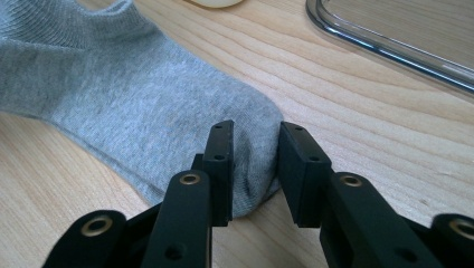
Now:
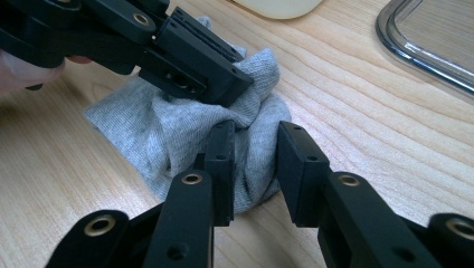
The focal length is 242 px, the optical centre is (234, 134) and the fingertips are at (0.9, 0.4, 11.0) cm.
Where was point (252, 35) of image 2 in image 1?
[194, 24]
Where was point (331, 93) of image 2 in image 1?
[265, 70]
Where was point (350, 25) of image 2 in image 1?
[284, 6]
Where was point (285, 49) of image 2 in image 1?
[225, 35]
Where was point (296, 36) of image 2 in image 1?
[235, 21]
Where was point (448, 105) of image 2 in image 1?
[369, 70]
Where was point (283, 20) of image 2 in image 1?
[223, 8]
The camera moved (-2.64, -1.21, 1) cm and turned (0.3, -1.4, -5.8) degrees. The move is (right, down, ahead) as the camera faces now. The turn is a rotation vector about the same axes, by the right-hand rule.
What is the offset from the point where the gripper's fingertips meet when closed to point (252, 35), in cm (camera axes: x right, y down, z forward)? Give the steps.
Match in image 1: (194, 24)
Lens distortion: small
Corrected for the turn = (194, 24) rotated by (-0.3, 1.4, 5.8) degrees = (211, 23)
Disparity in x = 211 - 252 = -41 px
Pixels from centre = 211 - 234 = -23 px
Depth = (focal length × move right - pixels from centre × move ahead) / disparity = (242 × (-2.64) - (-23) × 1) / (-41) = (-638.88 - (-23)) / (-41) = -615.88 / (-41) = 15.0 cm
Right of the camera = (x - centre x) × depth / focal length = (252 - 234) × 15.0 / 242 = 1.1 cm
Down from the camera = (y - centre y) × depth / focal length = (35 - 134) × 15.0 / 242 = -6.1 cm
From the fingertips = (right, down, depth) - fingertips = (1.1, -6.1, 15.0) - (0.9, 0.4, 11.0) = (0.2, -6.5, 4.0) cm
If I closed now, would that point be between the fingertips? no
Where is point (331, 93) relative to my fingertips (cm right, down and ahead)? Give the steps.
Match in image 1: (265, 70)
Lens distortion: small
Corrected for the turn = (265, 70) rotated by (-0.3, 1.4, 5.8) degrees = (277, 75)
Disparity in x = 277 - 331 = -54 px
Pixels from centre = 277 - 234 = 43 px
Depth = (focal length × move right - pixels from centre × move ahead) / disparity = (242 × (-2.64) - 43 × 1) / (-54) = (-638.88 - 43) / (-54) = -681.88 / (-54) = 12.6 cm
Right of the camera = (x - centre x) × depth / focal length = (331 - 234) × 12.6 / 242 = 5.1 cm
Down from the camera = (y - centre y) × depth / focal length = (93 - 134) × 12.6 / 242 = -2.1 cm
From the fingertips = (right, down, depth) - fingertips = (5.1, -2.1, 12.6) - (0.9, 0.4, 11.0) = (4.2, -2.5, 1.6) cm
If I closed now, would that point be between the fingertips? no
